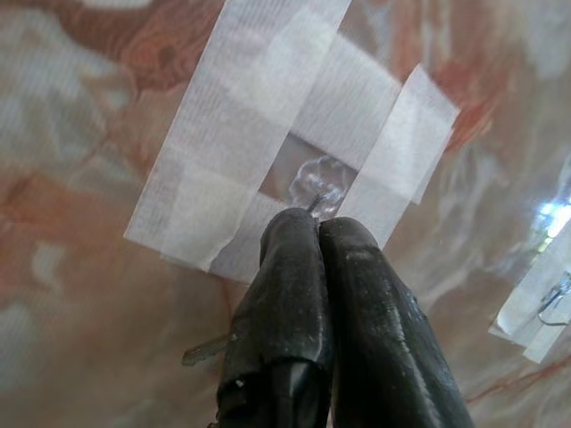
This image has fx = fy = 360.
* **which nearer the spot at pixel <293, 178> or the spot at pixel <484, 411>:** the spot at pixel <293, 178>
* **straight-line distance the spot at pixel <484, 411> to the spot at pixel <293, 178>:** 27 cm
* **nearer the camera, the spot at pixel <110, 109> or the spot at pixel <417, 33>:** the spot at pixel <110, 109>
